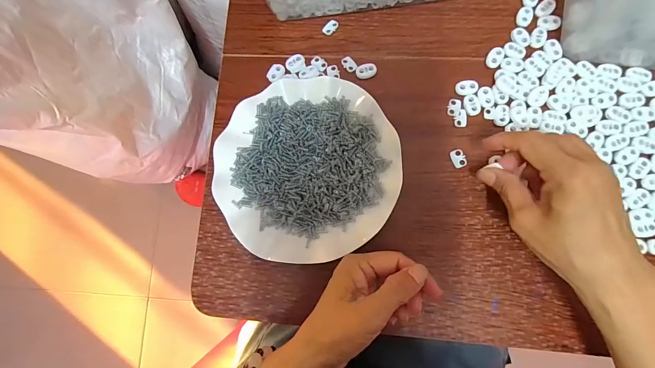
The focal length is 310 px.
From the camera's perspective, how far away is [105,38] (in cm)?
55.4

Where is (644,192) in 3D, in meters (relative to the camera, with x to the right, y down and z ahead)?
(0.299, 0.008, 0.294)

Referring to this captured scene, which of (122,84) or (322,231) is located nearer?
(322,231)

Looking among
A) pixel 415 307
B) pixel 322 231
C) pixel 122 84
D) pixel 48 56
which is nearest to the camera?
pixel 415 307

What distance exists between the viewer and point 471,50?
0.338m

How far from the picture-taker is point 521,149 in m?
0.248

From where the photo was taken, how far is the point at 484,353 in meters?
0.392

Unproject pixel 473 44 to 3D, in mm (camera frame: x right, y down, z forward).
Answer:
(159, -152, 340)

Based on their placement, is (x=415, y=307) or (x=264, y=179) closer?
(x=415, y=307)

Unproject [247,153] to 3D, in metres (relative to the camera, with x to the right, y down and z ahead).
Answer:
(-0.083, -0.032, 0.325)

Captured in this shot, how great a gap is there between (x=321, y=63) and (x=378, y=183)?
0.499 feet

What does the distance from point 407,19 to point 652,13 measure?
23.8cm

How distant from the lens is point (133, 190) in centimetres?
83.8

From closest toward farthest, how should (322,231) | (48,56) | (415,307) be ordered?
(415,307) < (322,231) < (48,56)

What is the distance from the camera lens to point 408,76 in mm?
336

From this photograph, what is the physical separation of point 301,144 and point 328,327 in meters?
0.174

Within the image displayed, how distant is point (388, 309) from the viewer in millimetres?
230

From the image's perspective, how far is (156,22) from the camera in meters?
0.588

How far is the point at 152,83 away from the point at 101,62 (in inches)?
3.52

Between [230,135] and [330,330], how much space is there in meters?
0.212

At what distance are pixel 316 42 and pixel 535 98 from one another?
0.241 m

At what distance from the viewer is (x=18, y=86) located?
42.4 cm

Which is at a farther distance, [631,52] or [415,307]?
[631,52]
